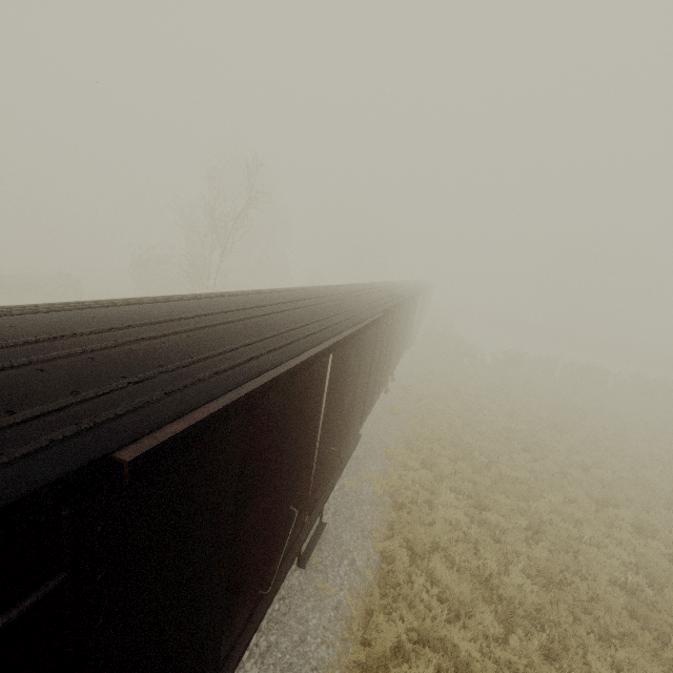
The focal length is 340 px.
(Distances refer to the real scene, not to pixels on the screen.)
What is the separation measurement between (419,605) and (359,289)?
894 centimetres

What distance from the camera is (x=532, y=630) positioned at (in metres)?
6.53

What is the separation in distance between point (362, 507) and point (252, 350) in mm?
6856

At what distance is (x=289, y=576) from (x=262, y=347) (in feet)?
17.1

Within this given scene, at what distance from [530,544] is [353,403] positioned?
623 cm

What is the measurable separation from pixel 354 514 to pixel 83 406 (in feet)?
25.8

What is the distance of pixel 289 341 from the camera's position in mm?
4242

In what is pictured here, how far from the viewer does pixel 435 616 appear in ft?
21.1

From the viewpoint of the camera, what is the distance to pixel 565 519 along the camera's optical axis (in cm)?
996

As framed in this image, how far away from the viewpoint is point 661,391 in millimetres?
24812

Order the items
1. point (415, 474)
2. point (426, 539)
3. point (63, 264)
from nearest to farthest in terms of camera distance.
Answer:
1. point (426, 539)
2. point (415, 474)
3. point (63, 264)

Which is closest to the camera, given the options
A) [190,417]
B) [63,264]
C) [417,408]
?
[190,417]

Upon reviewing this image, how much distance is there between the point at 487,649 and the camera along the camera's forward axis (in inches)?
238

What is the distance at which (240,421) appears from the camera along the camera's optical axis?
3.11 m

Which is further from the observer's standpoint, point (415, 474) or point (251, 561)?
point (415, 474)

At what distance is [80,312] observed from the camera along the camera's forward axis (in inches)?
136

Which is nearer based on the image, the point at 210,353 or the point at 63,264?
the point at 210,353

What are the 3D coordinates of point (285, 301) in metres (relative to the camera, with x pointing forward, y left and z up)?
(6.33, 0.96, 0.66)

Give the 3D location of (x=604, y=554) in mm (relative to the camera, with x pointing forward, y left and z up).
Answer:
(8625, -6860, -5593)

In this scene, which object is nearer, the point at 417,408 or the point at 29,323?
the point at 29,323
